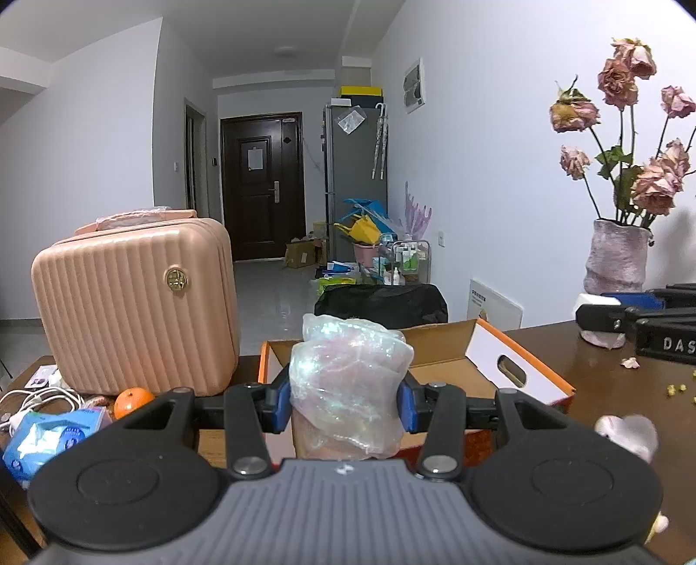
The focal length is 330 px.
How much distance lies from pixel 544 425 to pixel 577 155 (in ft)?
1.924

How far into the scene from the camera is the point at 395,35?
82.08 inches

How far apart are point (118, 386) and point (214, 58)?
13.076ft

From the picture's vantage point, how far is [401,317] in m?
1.210

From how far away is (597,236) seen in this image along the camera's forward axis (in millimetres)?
467

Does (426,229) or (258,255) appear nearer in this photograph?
(426,229)

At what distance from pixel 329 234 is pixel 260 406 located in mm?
3012

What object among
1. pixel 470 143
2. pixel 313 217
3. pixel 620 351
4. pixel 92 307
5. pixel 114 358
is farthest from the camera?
pixel 313 217

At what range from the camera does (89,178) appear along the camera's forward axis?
1.970 metres

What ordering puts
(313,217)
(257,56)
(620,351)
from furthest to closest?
1. (313,217)
2. (257,56)
3. (620,351)

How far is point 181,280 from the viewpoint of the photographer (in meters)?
0.339

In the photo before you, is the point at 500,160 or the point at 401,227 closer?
the point at 500,160

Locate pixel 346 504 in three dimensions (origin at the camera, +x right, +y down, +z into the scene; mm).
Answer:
(0, 38, 49)

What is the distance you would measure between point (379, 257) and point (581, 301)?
215.0cm

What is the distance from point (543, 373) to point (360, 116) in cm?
285.0

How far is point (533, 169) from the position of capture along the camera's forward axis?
3.121 ft

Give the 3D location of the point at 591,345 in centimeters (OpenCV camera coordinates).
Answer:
(47.6, 10.6, 49.5)

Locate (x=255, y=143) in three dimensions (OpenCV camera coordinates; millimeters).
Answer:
(-1294, -2087, 4152)

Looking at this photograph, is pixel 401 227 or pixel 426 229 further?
pixel 401 227

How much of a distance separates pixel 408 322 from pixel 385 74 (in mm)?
2468

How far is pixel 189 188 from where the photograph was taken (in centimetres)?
319.1

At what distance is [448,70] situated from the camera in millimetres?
1390

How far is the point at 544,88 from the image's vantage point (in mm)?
777
